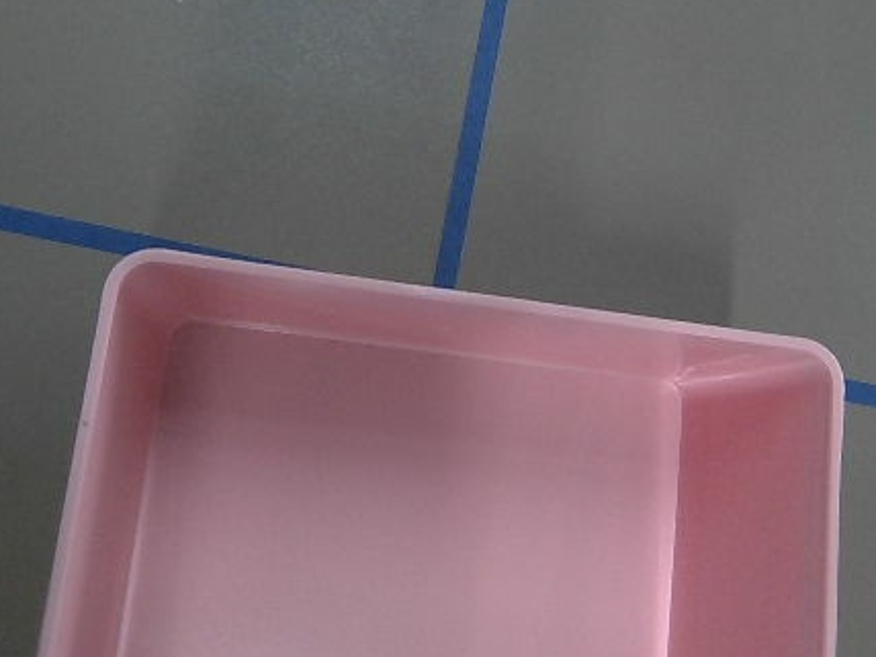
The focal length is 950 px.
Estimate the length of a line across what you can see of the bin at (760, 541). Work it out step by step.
Real size ≈ 24.7 cm
Opposite edges: (67, 496), (838, 519)
Size in pixels = √((838 - 67)² + (519 - 496)²) = 771 px
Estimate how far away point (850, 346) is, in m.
0.43
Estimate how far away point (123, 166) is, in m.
0.40
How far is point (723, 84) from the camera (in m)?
0.45
